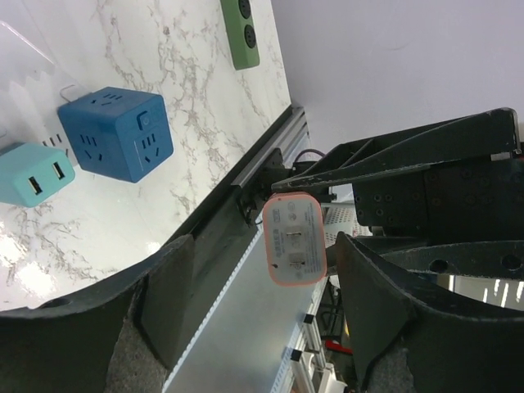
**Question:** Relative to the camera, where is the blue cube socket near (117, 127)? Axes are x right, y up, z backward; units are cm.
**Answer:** [-11.1, 5.2, -23.6]

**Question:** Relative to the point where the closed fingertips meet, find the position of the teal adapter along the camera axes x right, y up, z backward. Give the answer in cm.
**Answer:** [-14.4, 3.5, -5.1]

